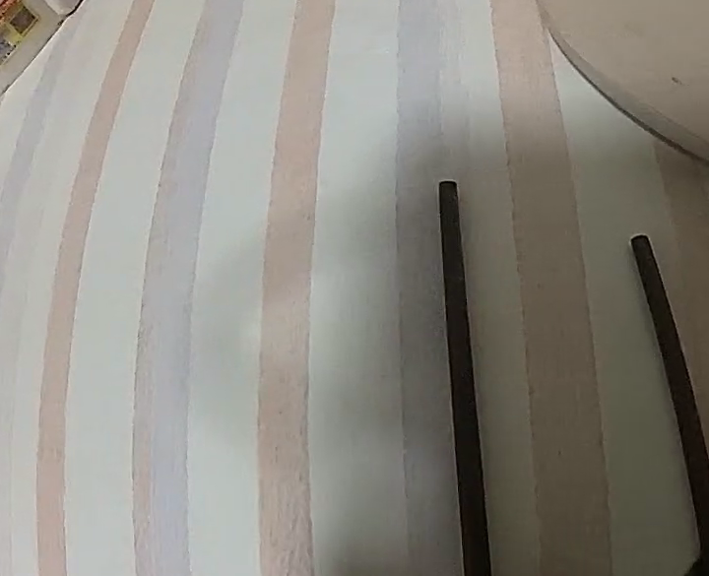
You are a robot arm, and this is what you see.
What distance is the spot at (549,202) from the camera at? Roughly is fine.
Approximately 15 centimeters
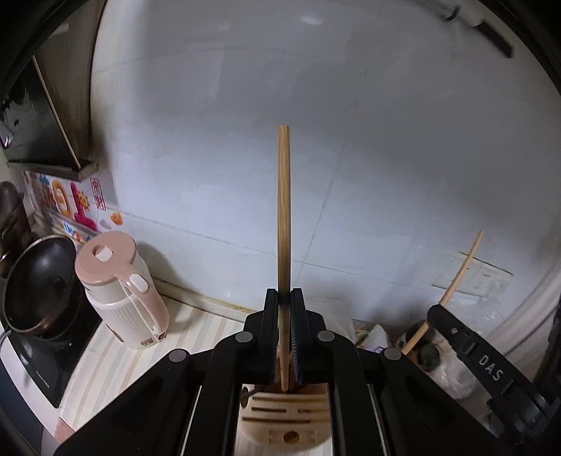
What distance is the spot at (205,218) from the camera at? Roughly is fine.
Approximately 34 centimeters
